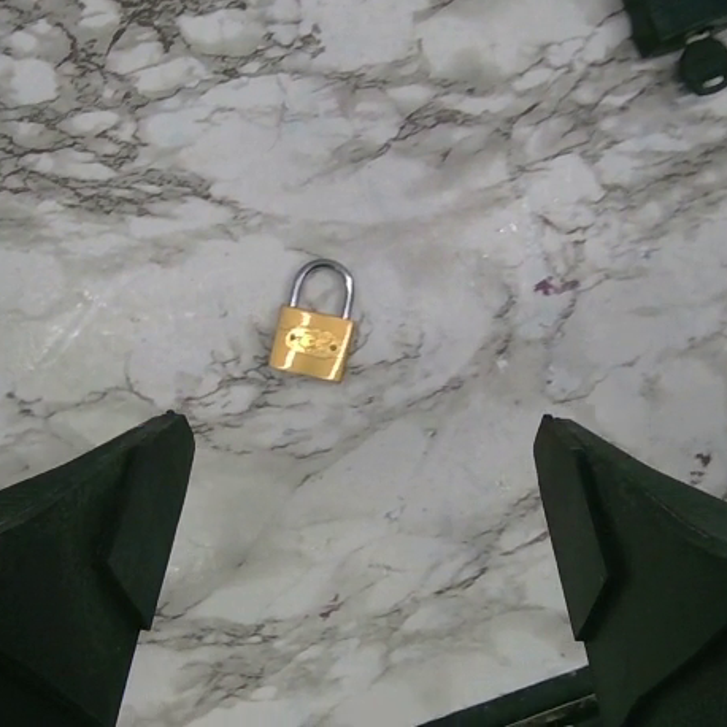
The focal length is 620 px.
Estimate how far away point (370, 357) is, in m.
0.316
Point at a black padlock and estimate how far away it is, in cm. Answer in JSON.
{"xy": [676, 3], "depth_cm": 31.1}
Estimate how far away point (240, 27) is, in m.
0.300
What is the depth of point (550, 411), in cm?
33.3
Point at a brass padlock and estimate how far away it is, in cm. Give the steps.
Pixel: (313, 342)
Edges: (305, 375), (330, 260)
Size in the image = √((330 - 305)² + (375 - 260)²) = 118 px
Real size ≈ 5.9 cm
Depth = focal length · real size / size in the image = 620 · 5.9 / 118 = 31.0 cm
